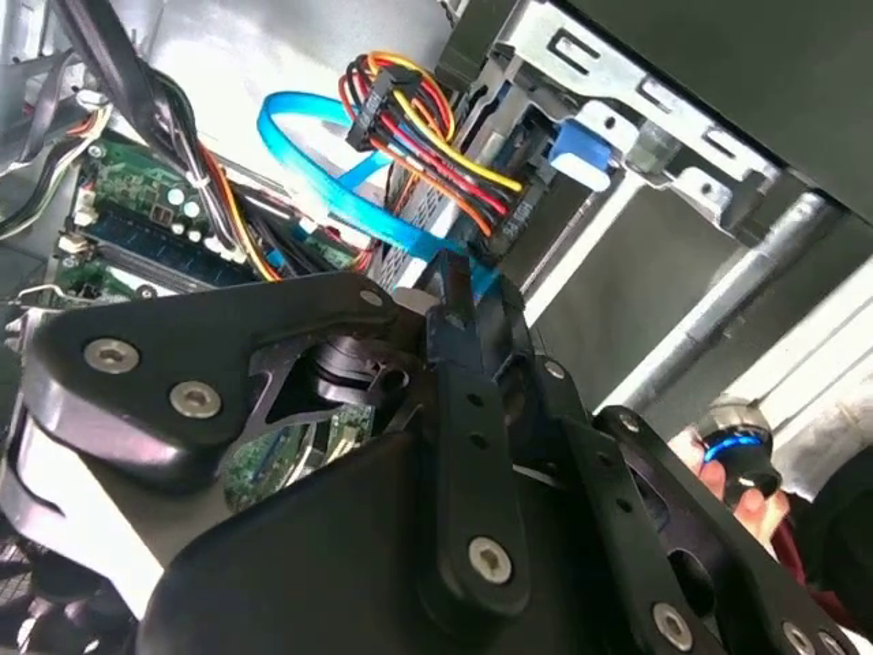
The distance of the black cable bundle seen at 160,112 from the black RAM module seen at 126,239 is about 97 mm.
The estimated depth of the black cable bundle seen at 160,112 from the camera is 207 mm.
